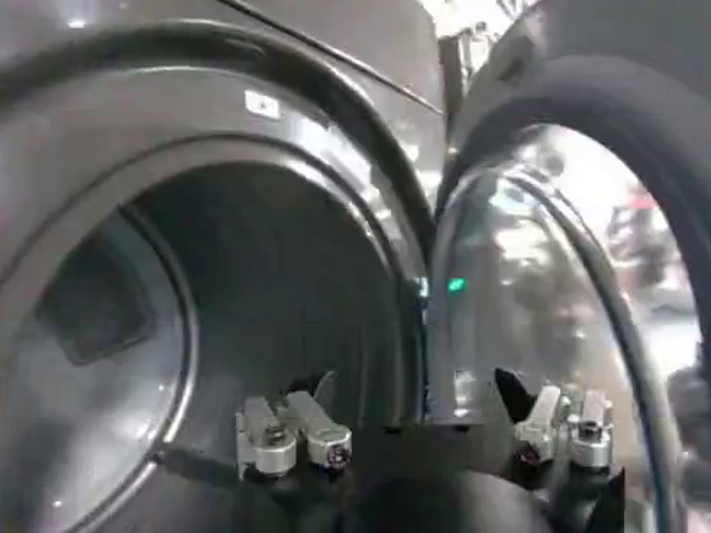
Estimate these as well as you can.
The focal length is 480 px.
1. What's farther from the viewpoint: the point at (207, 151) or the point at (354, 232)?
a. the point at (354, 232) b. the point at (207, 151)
a.
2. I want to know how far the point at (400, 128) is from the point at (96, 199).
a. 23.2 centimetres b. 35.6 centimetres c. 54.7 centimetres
b.
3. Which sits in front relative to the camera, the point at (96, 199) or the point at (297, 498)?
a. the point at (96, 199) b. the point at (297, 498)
b.
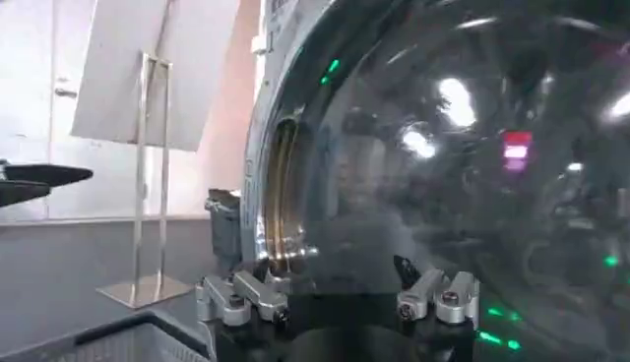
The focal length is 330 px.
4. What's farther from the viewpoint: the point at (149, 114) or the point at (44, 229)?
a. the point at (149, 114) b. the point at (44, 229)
b.
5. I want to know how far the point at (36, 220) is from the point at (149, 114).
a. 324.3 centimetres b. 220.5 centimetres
b.
